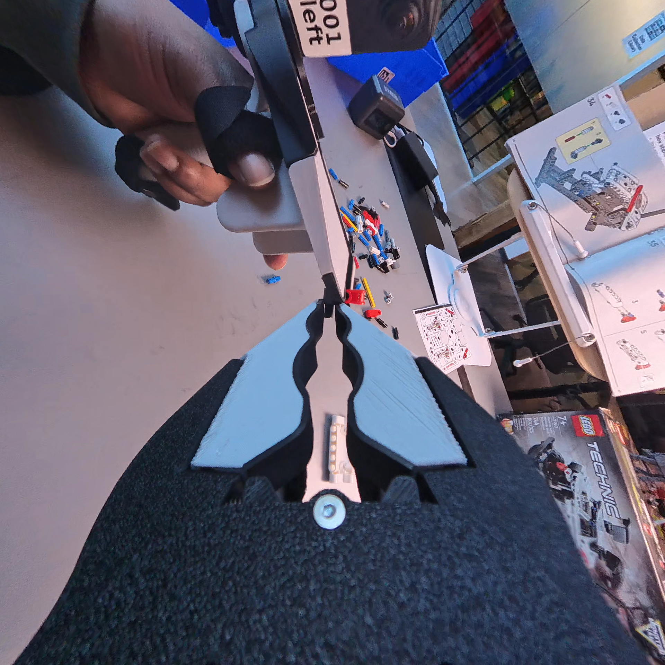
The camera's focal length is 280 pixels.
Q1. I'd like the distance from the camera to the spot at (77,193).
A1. about 186 millimetres

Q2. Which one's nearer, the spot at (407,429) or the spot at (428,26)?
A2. the spot at (407,429)

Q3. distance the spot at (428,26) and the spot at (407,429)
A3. about 213 millimetres

